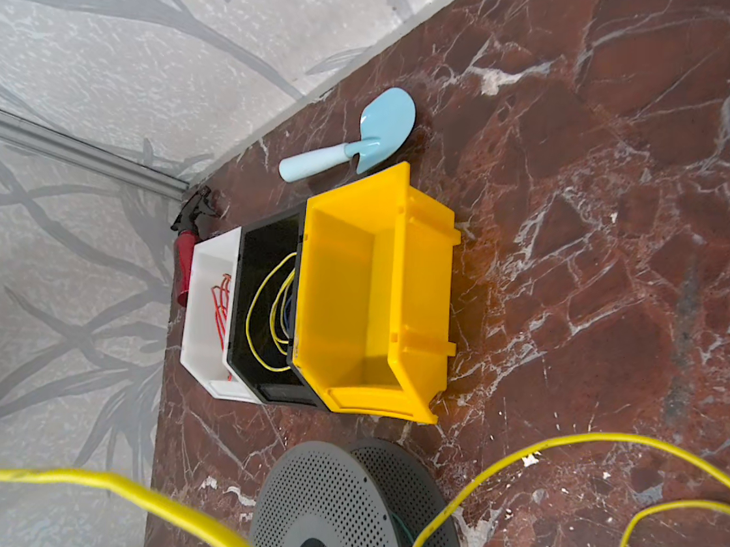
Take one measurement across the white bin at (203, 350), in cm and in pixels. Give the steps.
Real size ~ 18.8 cm
Edge pixels: (204, 241), (221, 398)
Size in pixels = sqrt((221 - 204)**2 + (398 - 241)**2) = 158 px
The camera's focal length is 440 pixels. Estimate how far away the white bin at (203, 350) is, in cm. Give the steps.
Depth = focal length * real size / size in pixels = 440 * 18.8 / 158 = 52.4 cm
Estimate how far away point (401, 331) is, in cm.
30.8
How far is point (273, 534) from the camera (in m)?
0.391
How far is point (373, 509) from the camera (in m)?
0.314
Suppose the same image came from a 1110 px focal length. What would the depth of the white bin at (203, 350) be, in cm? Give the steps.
Depth = focal length * real size / size in pixels = 1110 * 18.8 / 158 = 132.1 cm
